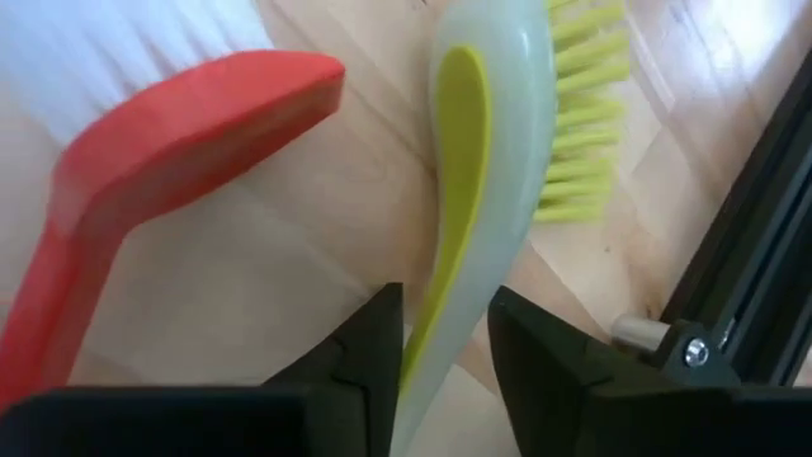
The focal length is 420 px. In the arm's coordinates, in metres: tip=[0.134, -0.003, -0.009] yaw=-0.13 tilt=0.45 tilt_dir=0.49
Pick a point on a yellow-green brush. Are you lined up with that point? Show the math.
Yellow-green brush: at (476, 191)
Going straight down, the gripper lands at: (446, 299)
Gap right in the image ≈ -0.004 m
Gap up in the image ≈ 0.029 m
Image right, in the arm's axes = (cos(yaw), sin(yaw)) = (cos(-0.13), sin(-0.13)) = (0.992, -0.130)
Image up, in the arm's axes = (-sin(yaw), cos(yaw)) = (0.130, 0.992)
Move = gap right × image right + gap up × image up = -0.004 × (0.992, -0.130) + 0.029 × (0.130, 0.992) = (0.000, 0.029) m
Target = tip + move = (0.134, -0.003) + (0.000, 0.029) = (0.134, 0.026) m
Length of the move = √(0.000² + 0.029²) = 0.029 m
Lined up (within 0.02 m)? 0.029 ≥ 0.02, so no
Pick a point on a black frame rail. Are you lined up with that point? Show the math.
Black frame rail: at (749, 241)
Going straight down, the gripper lands at: (446, 299)
Gap right in the image ≈ 0.136 m
Gap up in the image ≈ 0.009 m
Image right, in the arm's axes = (cos(yaw), sin(yaw)) = (cos(-0.13), sin(-0.13)) = (0.992, -0.130)
Image up, in the arm's axes = (-sin(yaw), cos(yaw)) = (0.130, 0.992)
Move = gap right × image right + gap up × image up = 0.136 × (0.992, -0.130) + 0.009 × (0.130, 0.992) = (0.136, -0.009) m
Target = tip + move = (0.134, -0.003) + (0.136, -0.009) = (0.270, -0.012) m
Length of the move = √(0.136² + (-0.009)²) = 0.136 m
Lined up (within 0.02 m)? 0.136 ≥ 0.02, so no
